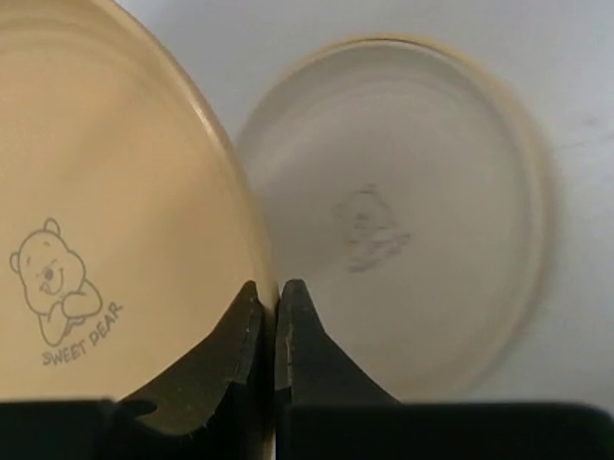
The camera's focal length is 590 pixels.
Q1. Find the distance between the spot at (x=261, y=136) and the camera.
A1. 38.7 centimetres.

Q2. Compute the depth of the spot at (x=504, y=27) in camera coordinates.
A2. The spot at (x=504, y=27) sits about 29.8 centimetres away.

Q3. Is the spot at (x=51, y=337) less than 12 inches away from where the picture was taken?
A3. Yep

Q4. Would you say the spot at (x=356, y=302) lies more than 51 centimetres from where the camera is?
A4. Nope

